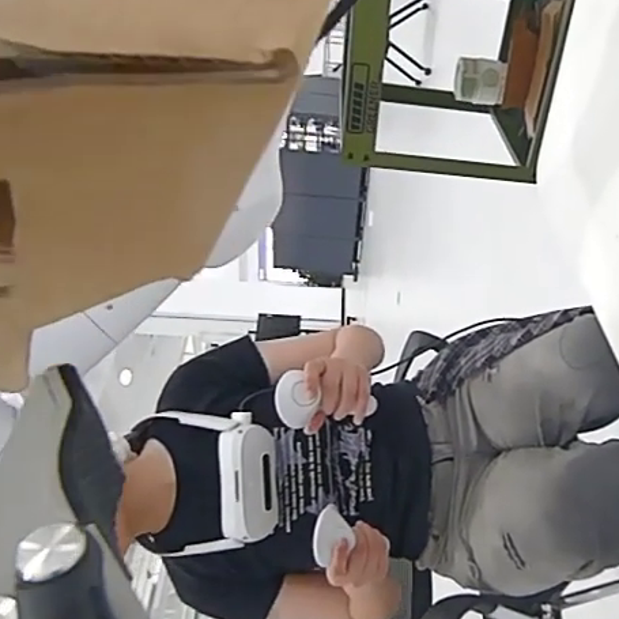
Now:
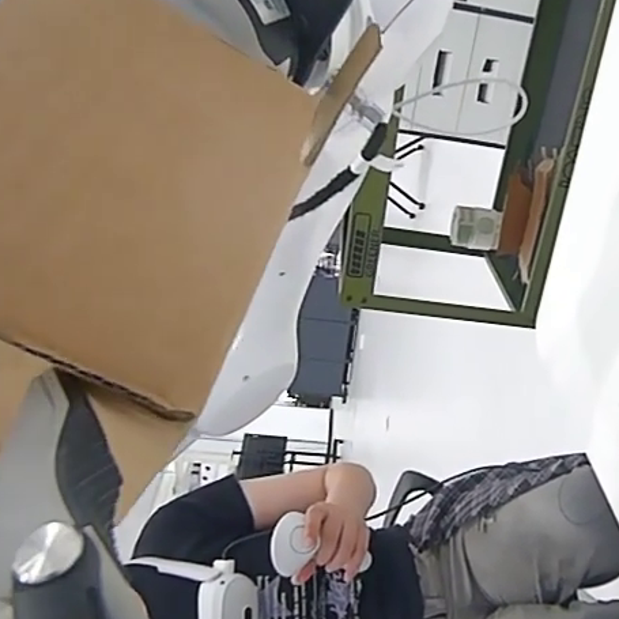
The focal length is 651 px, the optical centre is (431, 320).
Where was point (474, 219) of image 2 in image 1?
[478, 71]
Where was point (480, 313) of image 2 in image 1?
[485, 169]
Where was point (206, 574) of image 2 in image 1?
[224, 425]
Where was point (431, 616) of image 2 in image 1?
[439, 460]
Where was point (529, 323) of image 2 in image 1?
[533, 175]
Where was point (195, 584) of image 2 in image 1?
[215, 433]
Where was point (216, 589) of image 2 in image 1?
[235, 438]
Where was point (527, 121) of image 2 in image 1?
out of view
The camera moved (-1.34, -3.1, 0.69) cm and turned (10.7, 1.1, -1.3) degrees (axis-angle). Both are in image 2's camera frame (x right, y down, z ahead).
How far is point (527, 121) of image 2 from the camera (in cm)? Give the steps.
Match in image 1: out of view, so can't triangulate
Depth by eye ≈ 124.9 cm
